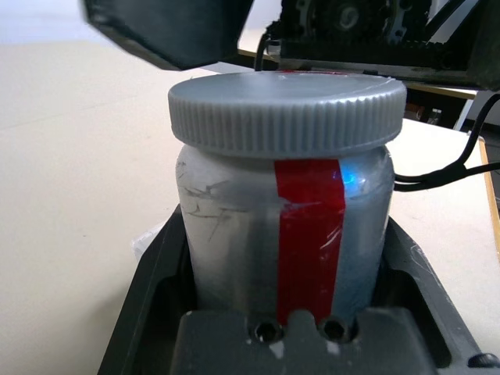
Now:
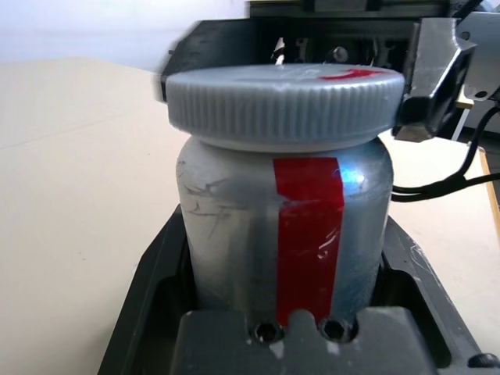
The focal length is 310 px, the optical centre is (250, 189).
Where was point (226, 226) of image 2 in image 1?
moved
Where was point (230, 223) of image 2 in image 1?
moved
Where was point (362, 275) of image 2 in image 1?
on the gripper
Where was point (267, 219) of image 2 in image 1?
moved
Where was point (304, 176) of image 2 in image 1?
moved
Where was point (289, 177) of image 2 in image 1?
moved
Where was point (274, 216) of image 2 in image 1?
moved
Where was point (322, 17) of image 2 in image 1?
out of view
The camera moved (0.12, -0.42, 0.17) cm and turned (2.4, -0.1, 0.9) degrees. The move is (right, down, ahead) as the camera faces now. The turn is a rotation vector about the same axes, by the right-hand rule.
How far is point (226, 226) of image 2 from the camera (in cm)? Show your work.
In image 1: it moved, so can't triangulate
Depth by eye: about 6.9 cm
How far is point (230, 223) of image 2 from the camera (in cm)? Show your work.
In image 1: it moved, so can't triangulate
Depth by eye: about 6.8 cm
